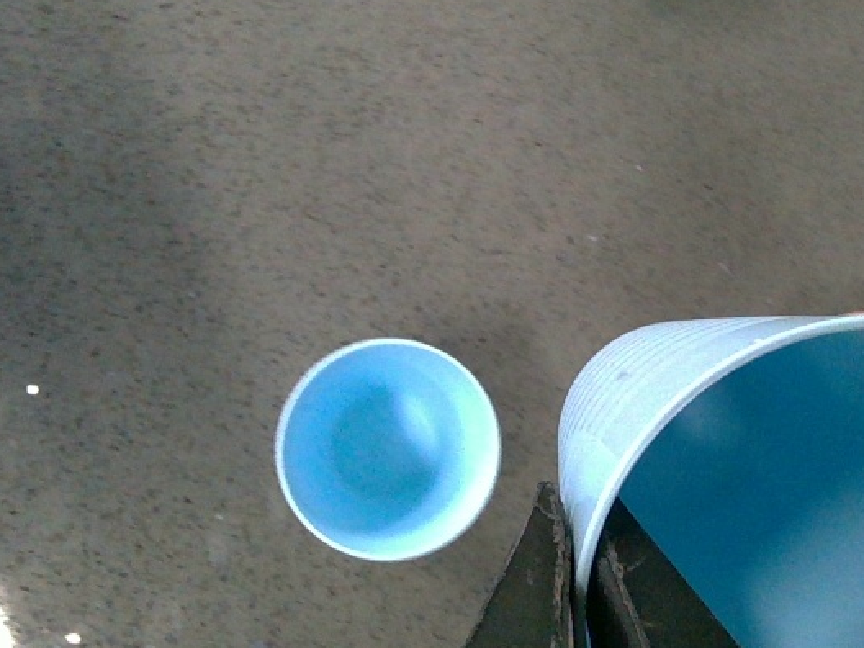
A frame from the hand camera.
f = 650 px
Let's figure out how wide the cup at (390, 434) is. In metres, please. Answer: 0.075 metres
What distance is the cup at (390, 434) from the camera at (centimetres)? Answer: 29.4 centimetres
